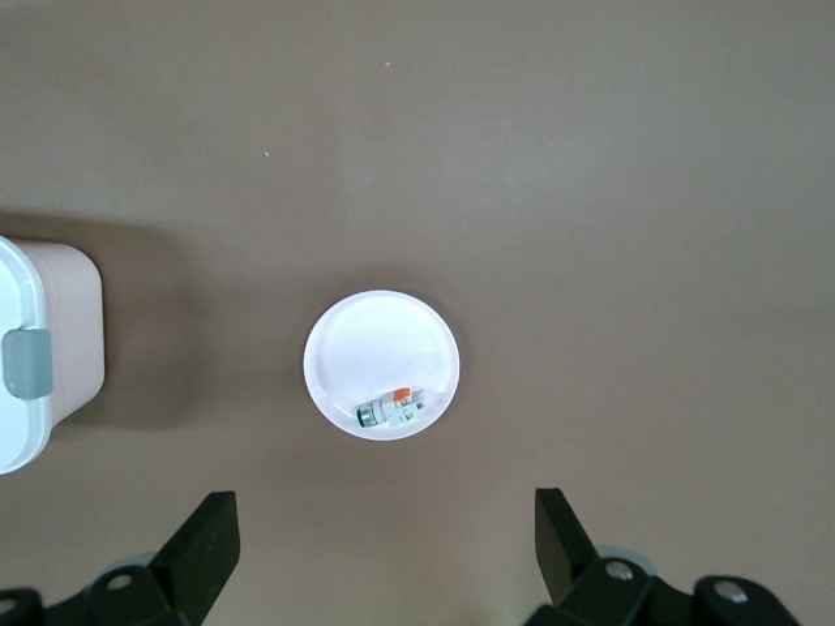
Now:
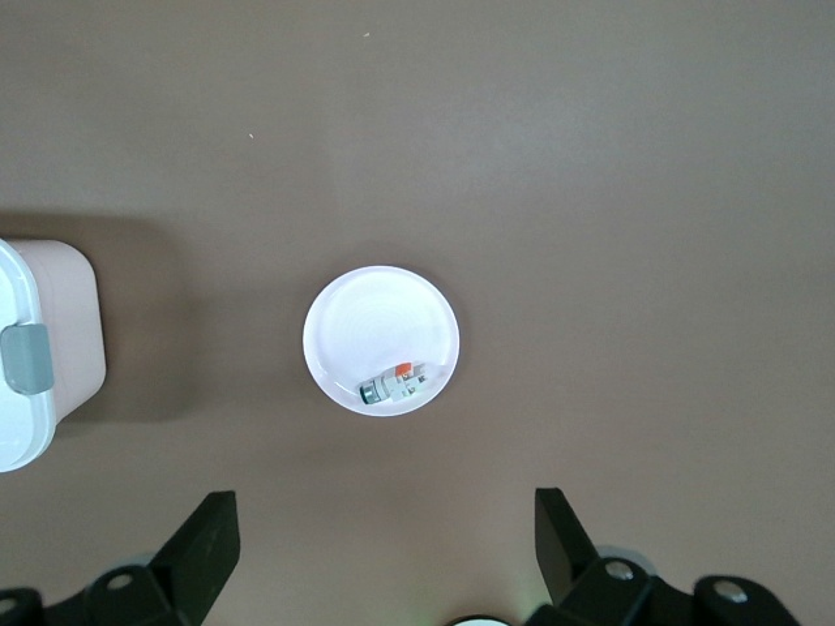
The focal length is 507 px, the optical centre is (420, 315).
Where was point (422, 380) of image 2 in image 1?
[419, 406]
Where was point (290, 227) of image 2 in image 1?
[298, 246]
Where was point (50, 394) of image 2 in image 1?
[47, 399]
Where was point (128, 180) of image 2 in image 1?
[141, 189]
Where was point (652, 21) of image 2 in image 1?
[668, 68]
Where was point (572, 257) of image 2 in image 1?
[576, 293]
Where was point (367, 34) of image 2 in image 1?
[388, 62]
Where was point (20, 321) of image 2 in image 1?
[24, 325]
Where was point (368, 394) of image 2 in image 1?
[365, 417]
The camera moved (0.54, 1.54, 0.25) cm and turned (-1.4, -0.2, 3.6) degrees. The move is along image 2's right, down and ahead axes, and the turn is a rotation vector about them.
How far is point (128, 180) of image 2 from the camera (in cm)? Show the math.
In image 1: (141, 189)
Lens distortion: small
With the camera's turn undone = (141, 189) rotated by (1.4, 0.2, -3.6) degrees = (134, 194)
Disparity in y = 194 − 180 = 14 px
Pixels from centre = 194 − 315 = -121 px
Depth = (focal length × move down − pixels from centre × move ahead) / disparity = (507 × 1.54 − (-121) × 0.25) / 14 = (780.78 − (-30.25)) / 14 = 811.03 / 14 = 57.9 cm
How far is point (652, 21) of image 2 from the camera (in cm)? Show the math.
In image 1: (668, 68)
Lens distortion: small
With the camera's turn undone = (668, 68) rotated by (1.4, 0.2, -3.6) degrees = (657, 37)
Disparity in y = 37 − 21 = 16 px
Pixels from centre = 37 − 315 = -278 px
Depth = (focal length × move down − pixels from centre × move ahead) / disparity = (507 × 1.54 − (-278) × 0.25) / 16 = (780.78 − (-69.5)) / 16 = 850.28 / 16 = 53.1 cm
